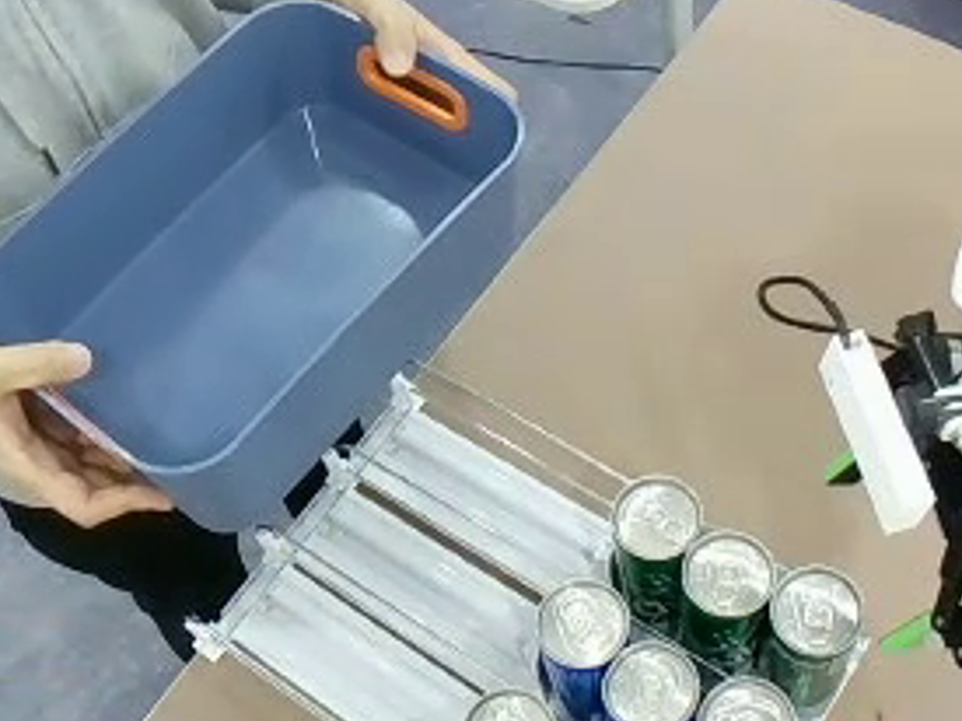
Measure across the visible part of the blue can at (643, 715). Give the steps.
Physical size ≈ 4.6 cm
Endpoints: (606, 715), (694, 715)
Size in pixels = 694 − 606 = 88 px
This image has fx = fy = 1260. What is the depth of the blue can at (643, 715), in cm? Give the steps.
Depth = focal length × physical size ÷ size in pixels = 1260 × 4.6 ÷ 88 = 65.9 cm
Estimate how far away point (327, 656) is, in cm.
83.4
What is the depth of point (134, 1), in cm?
70.0
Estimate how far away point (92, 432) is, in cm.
63.5
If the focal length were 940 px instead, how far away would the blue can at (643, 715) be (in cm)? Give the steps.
Depth = focal length × physical size ÷ size in pixels = 940 × 4.6 ÷ 88 = 49.1 cm
